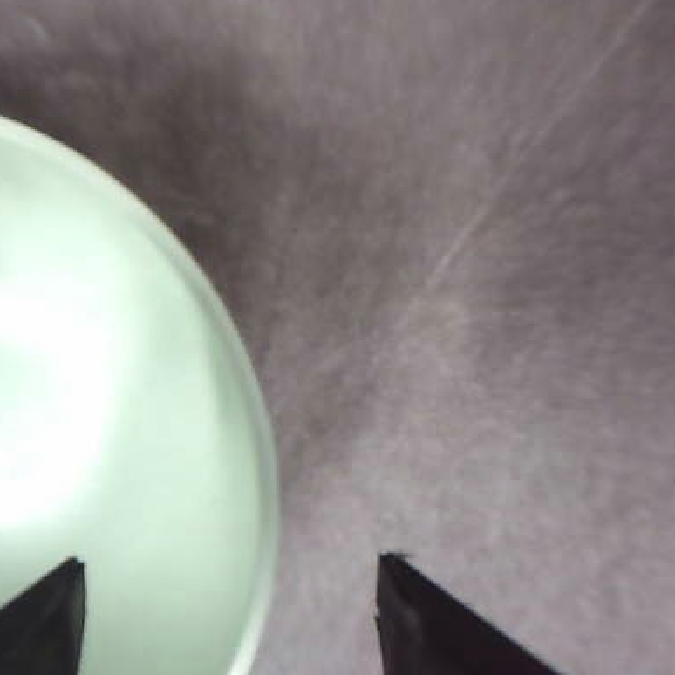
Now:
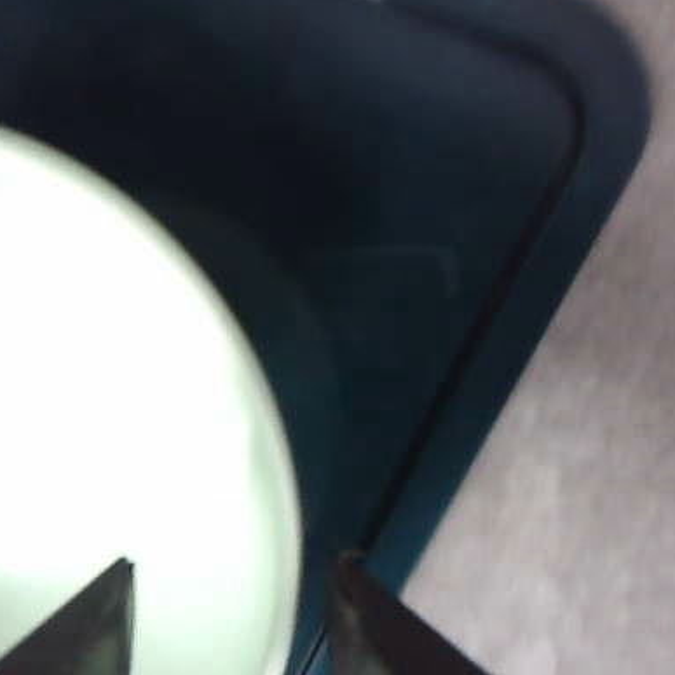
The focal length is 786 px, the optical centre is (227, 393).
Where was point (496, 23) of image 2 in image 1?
out of view
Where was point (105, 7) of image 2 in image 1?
out of view
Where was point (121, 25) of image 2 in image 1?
out of view
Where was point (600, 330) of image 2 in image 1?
out of view
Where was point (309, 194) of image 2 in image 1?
out of view
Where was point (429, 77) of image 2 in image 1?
out of view
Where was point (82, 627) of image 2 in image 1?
on the gripper
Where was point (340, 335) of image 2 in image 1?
out of view
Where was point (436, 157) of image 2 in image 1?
out of view
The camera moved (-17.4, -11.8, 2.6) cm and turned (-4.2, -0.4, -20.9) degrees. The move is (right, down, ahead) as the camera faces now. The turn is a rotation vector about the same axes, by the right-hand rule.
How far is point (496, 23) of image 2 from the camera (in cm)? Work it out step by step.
In image 1: out of view, so can't triangulate
Depth by eye ≈ 15.0 cm
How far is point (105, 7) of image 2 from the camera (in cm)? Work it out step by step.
In image 1: out of view, so can't triangulate
Depth by eye ≈ 16.4 cm
